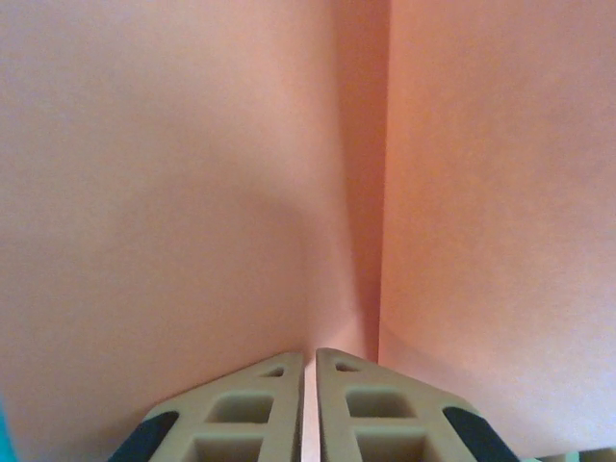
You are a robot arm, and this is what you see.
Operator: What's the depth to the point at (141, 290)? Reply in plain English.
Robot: The point at (141, 290) is at a depth of 6.2 cm.
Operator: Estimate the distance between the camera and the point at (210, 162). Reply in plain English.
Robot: As far as I can tell, the point at (210, 162) is 6.4 cm from the camera.
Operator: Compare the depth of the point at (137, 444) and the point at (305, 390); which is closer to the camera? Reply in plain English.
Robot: Checking the point at (137, 444) against the point at (305, 390), the one with less depth is the point at (137, 444).
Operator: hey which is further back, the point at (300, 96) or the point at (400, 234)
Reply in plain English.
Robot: Of the point at (300, 96) and the point at (400, 234), the camera is farther from the point at (400, 234).
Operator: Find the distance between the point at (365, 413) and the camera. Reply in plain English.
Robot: The point at (365, 413) lies at roughly 7.3 cm from the camera.
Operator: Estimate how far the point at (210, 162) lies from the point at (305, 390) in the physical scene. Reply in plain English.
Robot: The segment joining the point at (305, 390) and the point at (210, 162) has a length of 6.5 cm.
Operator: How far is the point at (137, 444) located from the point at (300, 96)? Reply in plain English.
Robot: The point at (137, 444) and the point at (300, 96) sit about 6.6 cm from each other.
